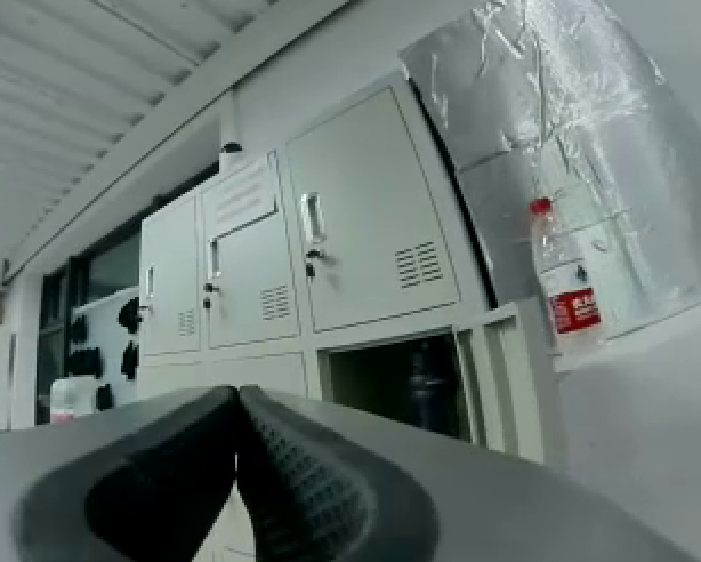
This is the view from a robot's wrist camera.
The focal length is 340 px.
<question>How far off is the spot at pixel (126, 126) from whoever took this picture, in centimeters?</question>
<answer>185.0 cm.</answer>
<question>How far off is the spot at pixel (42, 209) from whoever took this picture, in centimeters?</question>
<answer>243.4 cm.</answer>
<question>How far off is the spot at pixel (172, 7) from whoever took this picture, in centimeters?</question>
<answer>119.1 cm.</answer>
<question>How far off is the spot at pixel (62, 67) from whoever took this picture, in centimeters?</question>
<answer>122.6 cm.</answer>
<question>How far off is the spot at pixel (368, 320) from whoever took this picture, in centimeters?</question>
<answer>62.8 cm.</answer>
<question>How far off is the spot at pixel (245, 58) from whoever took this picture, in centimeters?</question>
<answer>142.7 cm.</answer>
